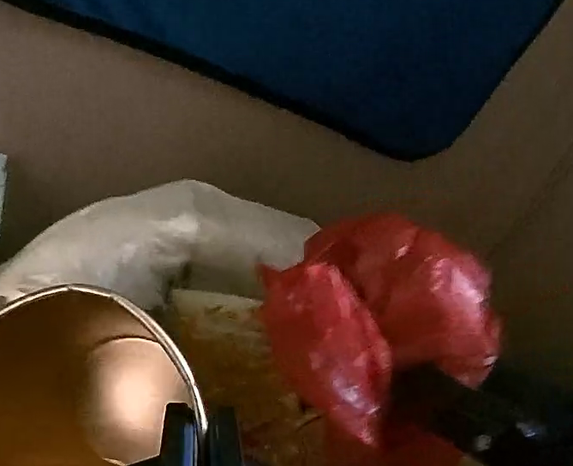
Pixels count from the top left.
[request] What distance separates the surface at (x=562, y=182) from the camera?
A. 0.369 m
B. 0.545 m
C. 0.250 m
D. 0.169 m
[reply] A.
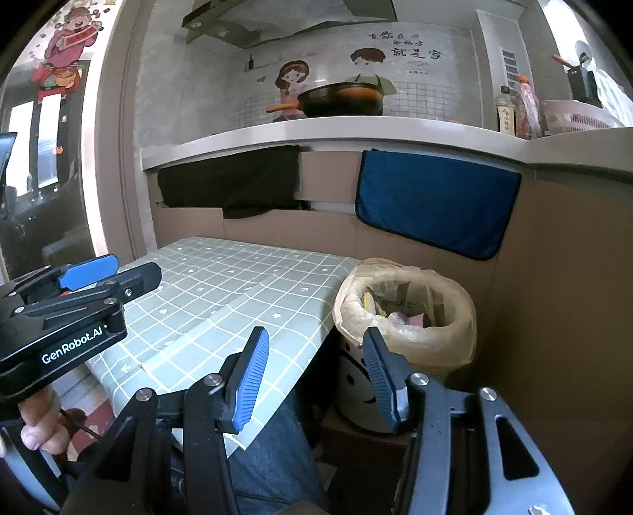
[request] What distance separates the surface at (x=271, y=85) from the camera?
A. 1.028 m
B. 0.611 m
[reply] A.
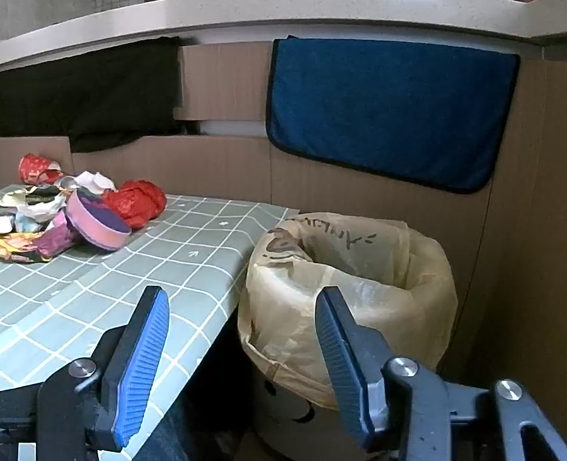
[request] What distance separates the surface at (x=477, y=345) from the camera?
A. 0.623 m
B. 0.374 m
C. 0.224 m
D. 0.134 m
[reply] A.
